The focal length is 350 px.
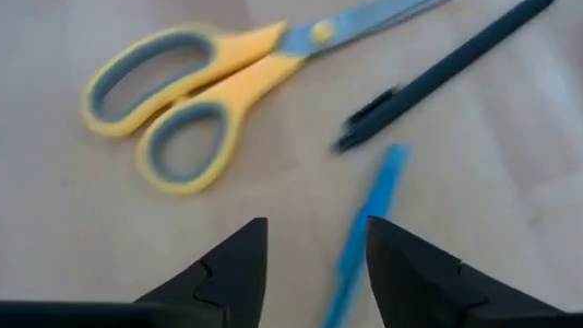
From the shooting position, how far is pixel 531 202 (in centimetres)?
17.4

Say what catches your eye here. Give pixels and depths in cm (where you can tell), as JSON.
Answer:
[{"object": "grey-blue pen", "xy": [363, 245]}, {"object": "black pen", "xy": [455, 62], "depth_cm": 18.2}]

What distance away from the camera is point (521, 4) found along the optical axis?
0.627ft

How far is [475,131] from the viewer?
0.179 meters

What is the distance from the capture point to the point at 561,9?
19.7 centimetres

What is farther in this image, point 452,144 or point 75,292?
point 452,144

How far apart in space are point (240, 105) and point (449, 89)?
0.344 feet

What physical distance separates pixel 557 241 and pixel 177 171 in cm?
18.2

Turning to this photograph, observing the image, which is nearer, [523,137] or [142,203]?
[142,203]

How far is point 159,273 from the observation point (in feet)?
0.501

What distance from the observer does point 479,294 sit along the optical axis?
0.061 metres

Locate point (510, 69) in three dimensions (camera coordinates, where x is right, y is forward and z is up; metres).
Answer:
(0.112, 0.187, 0.048)

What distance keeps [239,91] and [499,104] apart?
5.12 inches

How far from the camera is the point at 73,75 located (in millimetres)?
168

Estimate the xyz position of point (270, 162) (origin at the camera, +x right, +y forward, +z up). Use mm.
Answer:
(-10, 167, 1)

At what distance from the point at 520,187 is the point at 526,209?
11mm

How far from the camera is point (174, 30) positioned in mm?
173
